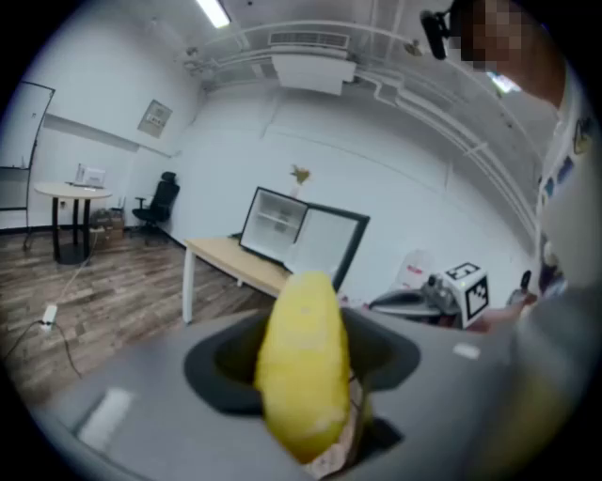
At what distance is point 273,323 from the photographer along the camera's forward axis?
0.322ft

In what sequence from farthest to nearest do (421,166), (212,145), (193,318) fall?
(212,145)
(421,166)
(193,318)

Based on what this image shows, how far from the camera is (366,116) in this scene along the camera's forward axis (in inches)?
59.35

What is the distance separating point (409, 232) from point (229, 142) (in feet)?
9.258

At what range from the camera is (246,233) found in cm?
102.8

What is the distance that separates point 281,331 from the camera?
0.091 m

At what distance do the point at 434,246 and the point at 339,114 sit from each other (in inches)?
88.02

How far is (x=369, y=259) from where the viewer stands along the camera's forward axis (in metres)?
1.661

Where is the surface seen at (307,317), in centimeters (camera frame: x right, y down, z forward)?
(0.3, 5.7, 9.7)

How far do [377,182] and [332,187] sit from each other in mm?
574

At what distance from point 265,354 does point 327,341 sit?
0.044 meters

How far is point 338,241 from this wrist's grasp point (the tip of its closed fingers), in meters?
0.605

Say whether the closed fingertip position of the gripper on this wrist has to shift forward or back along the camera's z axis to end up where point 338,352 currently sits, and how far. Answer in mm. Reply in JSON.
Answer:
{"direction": "back", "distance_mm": 29}

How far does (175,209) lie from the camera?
1929mm

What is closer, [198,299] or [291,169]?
[198,299]

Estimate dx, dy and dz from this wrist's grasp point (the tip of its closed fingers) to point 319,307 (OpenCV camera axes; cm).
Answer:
(0.4, -0.1, -0.7)

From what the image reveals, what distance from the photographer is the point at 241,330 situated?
7.2 cm

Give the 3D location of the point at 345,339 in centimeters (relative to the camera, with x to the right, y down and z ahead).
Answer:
(3.3, 7.7, 9.5)

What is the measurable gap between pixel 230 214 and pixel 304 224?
1.400m

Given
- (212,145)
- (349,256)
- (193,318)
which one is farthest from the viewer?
(212,145)

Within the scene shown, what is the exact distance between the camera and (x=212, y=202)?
184.2 centimetres

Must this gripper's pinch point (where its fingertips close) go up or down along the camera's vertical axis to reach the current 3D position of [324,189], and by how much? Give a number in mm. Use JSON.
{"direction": "up", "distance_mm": 677}

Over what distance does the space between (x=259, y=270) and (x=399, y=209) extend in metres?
1.733

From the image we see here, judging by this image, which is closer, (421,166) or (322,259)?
(322,259)

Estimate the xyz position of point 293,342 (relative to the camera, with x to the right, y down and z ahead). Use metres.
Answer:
(-0.007, 0.069, 0.083)

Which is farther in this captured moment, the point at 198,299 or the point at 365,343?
the point at 198,299

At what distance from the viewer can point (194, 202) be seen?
1.878 metres
